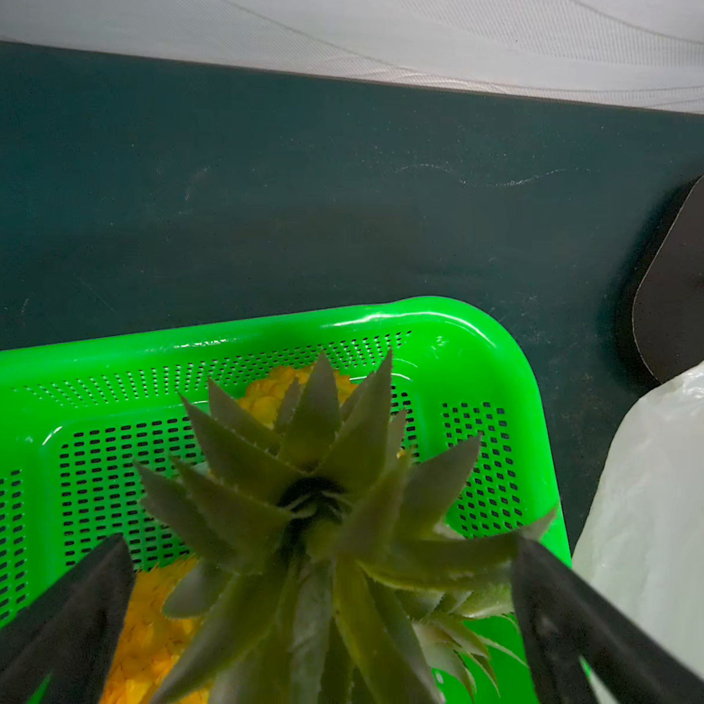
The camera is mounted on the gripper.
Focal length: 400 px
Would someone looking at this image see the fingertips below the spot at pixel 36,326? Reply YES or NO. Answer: YES
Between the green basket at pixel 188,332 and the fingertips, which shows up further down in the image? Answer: the fingertips
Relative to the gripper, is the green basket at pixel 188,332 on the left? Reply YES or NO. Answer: YES
